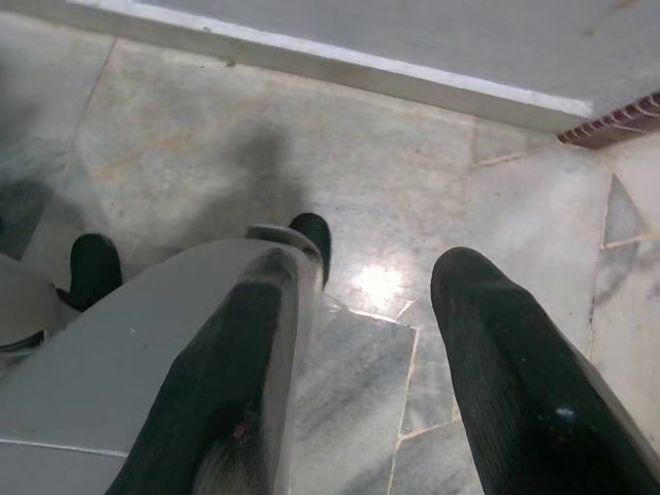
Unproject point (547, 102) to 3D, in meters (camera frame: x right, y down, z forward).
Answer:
(0.286, -0.186, 0.545)

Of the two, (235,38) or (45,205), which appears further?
(45,205)

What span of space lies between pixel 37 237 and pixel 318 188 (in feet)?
1.445

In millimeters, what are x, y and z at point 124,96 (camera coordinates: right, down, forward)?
(-312, -226, 636)

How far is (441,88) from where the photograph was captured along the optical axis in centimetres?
56.1

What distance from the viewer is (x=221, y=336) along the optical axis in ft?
0.216

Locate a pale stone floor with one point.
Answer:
(413, 175)

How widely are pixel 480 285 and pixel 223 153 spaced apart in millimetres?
606

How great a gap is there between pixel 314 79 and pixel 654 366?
686 millimetres

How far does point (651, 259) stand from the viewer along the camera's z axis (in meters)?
0.640

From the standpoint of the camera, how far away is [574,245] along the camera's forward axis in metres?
0.640

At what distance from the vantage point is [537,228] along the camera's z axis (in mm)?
638

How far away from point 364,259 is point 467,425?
0.556 m

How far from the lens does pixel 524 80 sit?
0.518m

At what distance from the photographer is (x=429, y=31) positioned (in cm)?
45.4

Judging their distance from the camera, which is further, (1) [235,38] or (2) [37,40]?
(2) [37,40]

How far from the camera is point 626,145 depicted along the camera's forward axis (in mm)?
631

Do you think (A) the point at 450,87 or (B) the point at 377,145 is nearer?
(A) the point at 450,87
